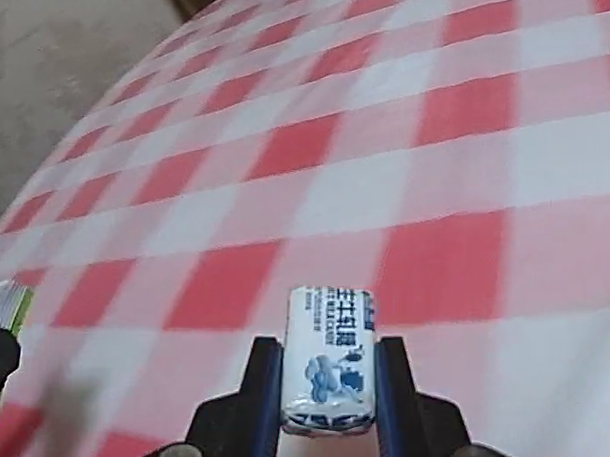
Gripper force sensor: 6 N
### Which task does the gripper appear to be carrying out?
It appears to be picking up or moving a small wrapped candy over a table.

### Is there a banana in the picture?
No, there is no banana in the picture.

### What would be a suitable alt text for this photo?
A gripper's two dark fingers hold a small wrapped item above a red-and-white checkered tablecloth.

### What's the z-distance of the small blue-and-white candy near (328, 360) from the camera (inches)? Roughly is fine. Format: JSON
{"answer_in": 4}

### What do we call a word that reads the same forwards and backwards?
A palindrome

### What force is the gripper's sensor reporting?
6 N

